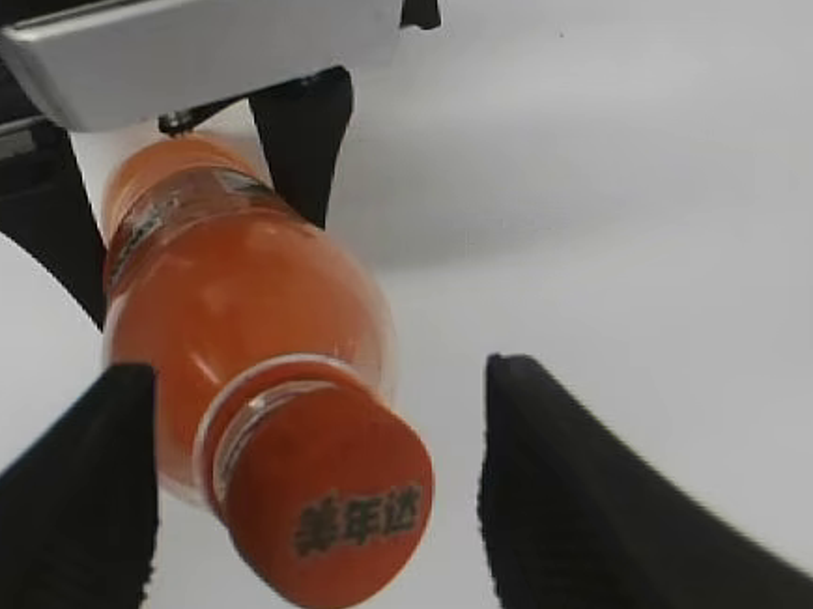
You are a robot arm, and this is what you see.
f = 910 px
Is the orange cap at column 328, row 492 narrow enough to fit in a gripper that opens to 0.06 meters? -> yes
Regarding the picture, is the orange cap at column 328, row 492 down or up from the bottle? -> down
